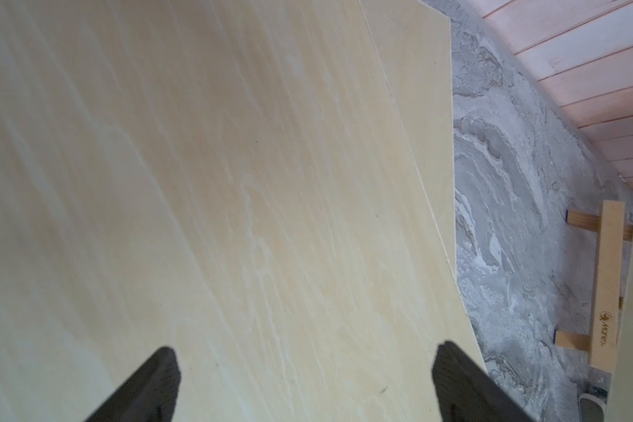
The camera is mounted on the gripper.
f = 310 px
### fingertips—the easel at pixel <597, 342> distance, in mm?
435 mm.

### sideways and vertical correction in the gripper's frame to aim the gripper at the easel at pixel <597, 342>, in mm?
Right 328 mm, then down 226 mm.

